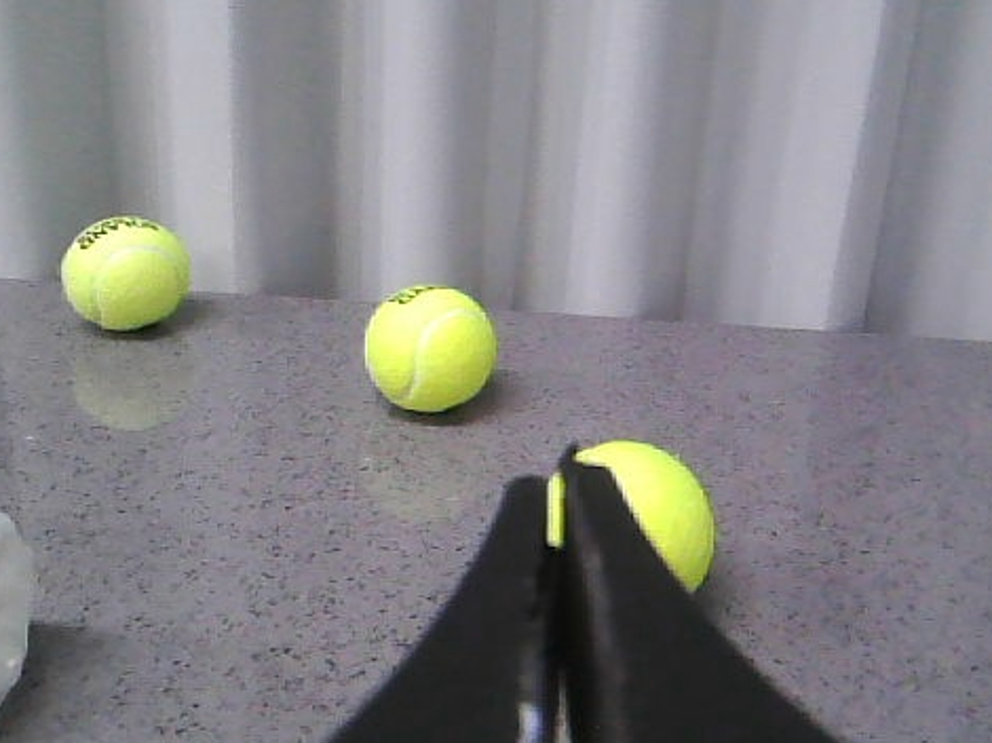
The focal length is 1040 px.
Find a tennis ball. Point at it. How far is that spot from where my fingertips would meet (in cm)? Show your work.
Where the fingertips would meet: at (568, 547), depth ≈ 11.7 cm
Tennis ball: at (429, 334), depth ≈ 51.6 cm
Forward = object depth − fingertip depth = 51.6 − 11.7 = 39.9 cm
Right of the fingertips ≈ -5.9 cm
Down from the fingertips ≈ 0.4 cm
Straight-line distance = √(forward² + right² + down²) = √(39.9² + (-5.9)² + 0.4²) = 40.3 cm
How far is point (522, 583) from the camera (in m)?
0.088
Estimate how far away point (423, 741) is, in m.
0.067
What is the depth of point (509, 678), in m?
0.075
